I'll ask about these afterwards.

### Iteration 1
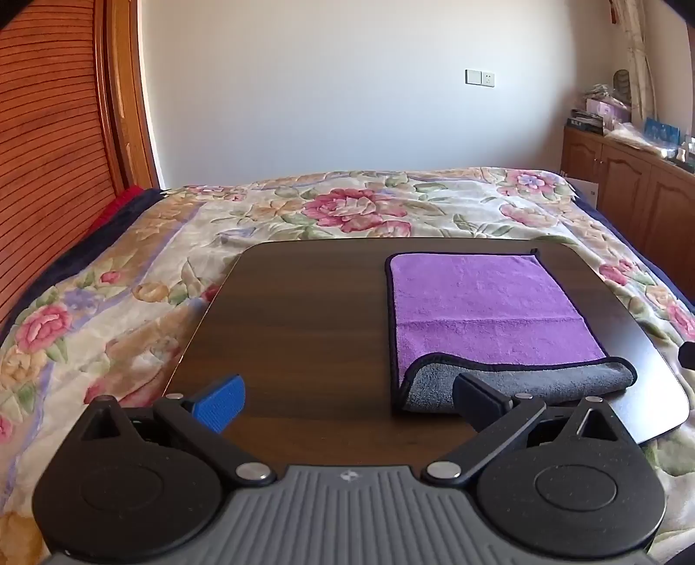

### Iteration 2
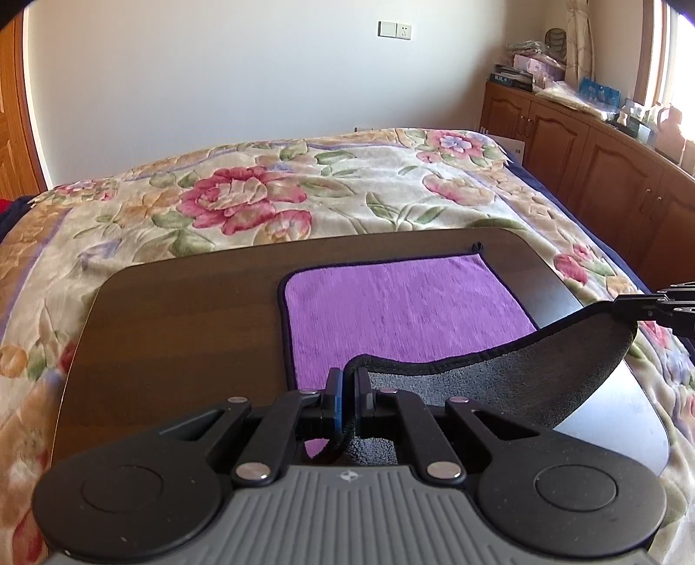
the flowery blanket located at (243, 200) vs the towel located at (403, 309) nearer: The towel.
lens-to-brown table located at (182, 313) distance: 339 mm.
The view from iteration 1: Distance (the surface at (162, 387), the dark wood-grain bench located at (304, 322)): 206 mm.
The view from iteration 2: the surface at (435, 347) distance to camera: 318 mm.
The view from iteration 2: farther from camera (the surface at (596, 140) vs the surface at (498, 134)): The surface at (498, 134).
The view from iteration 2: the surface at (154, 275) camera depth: 385 mm.
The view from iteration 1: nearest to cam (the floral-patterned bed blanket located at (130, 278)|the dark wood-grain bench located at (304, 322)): The dark wood-grain bench.
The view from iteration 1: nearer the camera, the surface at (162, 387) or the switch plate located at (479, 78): The surface at (162, 387).
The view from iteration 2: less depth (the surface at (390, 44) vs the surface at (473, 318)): The surface at (473, 318).
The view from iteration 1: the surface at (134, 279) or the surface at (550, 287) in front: The surface at (550, 287).
